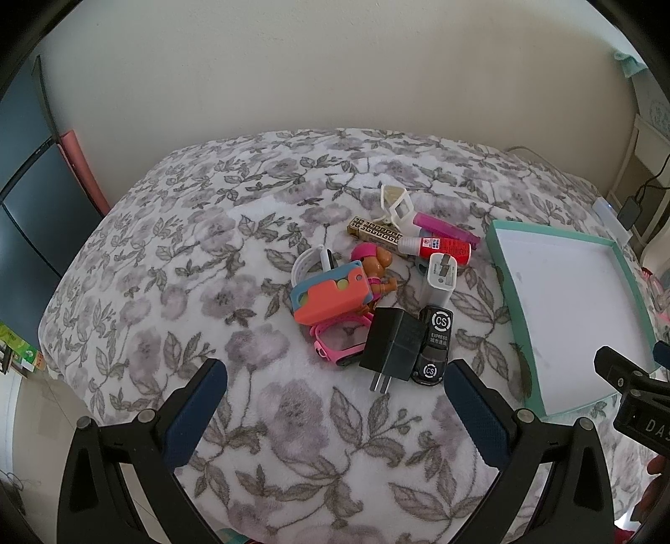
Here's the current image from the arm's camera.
From the camera's viewpoint, the farther of the orange case @ column 330, row 293 and the black charger @ column 392, row 345 is the orange case.
The picture puts the teal-rimmed empty tray @ column 503, row 268 at a depth of 235 mm.
Between the black toy car @ column 433, row 345 and the white charger @ column 441, row 278, the distance is 61 mm.
The nearer to the camera, of the magenta tube @ column 447, row 229 and the black toy car @ column 433, row 345, is the black toy car.
The doll @ column 377, row 268 is at a depth of 242 mm.
The distance from the camera to the red glue bottle @ column 435, row 247 is 240 mm.
Between point column 382, row 470 and the pink watch @ column 337, row 341, the more distant from the lens is the pink watch @ column 337, row 341.
